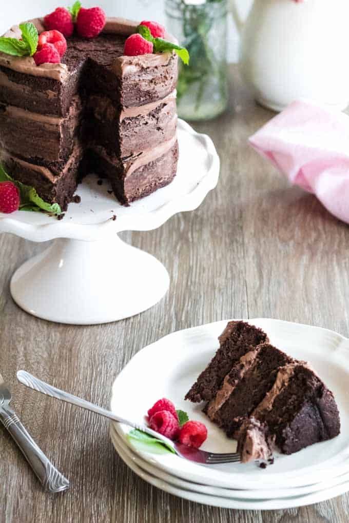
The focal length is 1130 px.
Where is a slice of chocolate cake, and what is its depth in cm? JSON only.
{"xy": [265, 396], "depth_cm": 83.1}
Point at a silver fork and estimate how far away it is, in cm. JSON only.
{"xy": [111, 416], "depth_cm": 78.7}
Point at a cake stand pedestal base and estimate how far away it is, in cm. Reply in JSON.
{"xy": [89, 281], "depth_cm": 101.1}
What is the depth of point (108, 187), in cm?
99.6
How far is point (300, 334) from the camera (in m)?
0.89
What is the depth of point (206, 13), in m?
1.31
